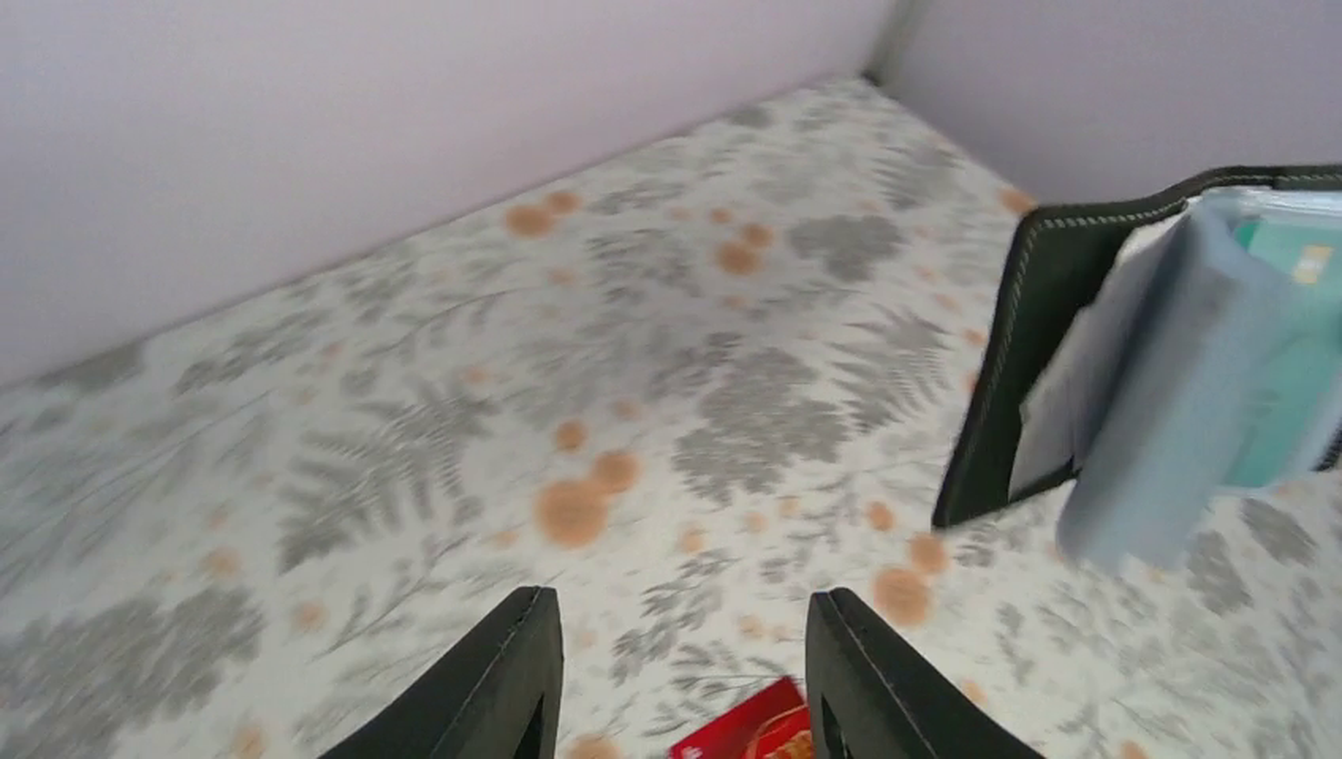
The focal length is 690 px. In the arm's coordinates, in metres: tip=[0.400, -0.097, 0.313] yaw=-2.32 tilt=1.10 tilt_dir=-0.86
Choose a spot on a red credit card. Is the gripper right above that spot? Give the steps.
Red credit card: at (761, 728)
Spot straight below the gripper: below the image
Gap right in the image ≈ 0.106 m
Gap up in the image ≈ 0.044 m
Image right, in the arm's axes = (cos(yaw), sin(yaw)) = (cos(-2.32), sin(-2.32)) = (-0.681, -0.732)
Image up, in the arm's axes = (-sin(yaw), cos(yaw)) = (0.732, -0.681)
Move = gap right * image right + gap up * image up = 0.106 * (-0.681, -0.732) + 0.044 * (0.732, -0.681) = (-0.040, -0.108) m
New position = tip + move = (0.400, -0.097) + (-0.040, -0.108) = (0.360, -0.205) m
Distance to move = sqrt((-0.040)^2 + (-0.108)^2) = 0.115 m
Lined up (within 0.02 m)? 0.115 >= 0.02, so no
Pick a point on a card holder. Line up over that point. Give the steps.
Card holder: at (1069, 237)
Spot straight below the gripper: below the image
Gap right in the image ≈ 0.096 m
Gap up in the image ≈ 0.098 m
Image right, in the arm's axes = (cos(yaw), sin(yaw)) = (cos(-2.32), sin(-2.32)) = (-0.681, -0.732)
Image up, in the arm's axes = (-sin(yaw), cos(yaw)) = (0.732, -0.681)
Move = gap right * image right + gap up * image up = 0.096 * (-0.681, -0.732) + 0.098 * (0.732, -0.681) = (0.006, -0.137) m
New position = tip + move = (0.400, -0.097) + (0.006, -0.137) = (0.406, -0.234) m
Distance to move = sqrt(0.006^2 + (-0.137)^2) = 0.137 m
Lined up before the move (within 0.02 m)? 0.137 >= 0.02, so no
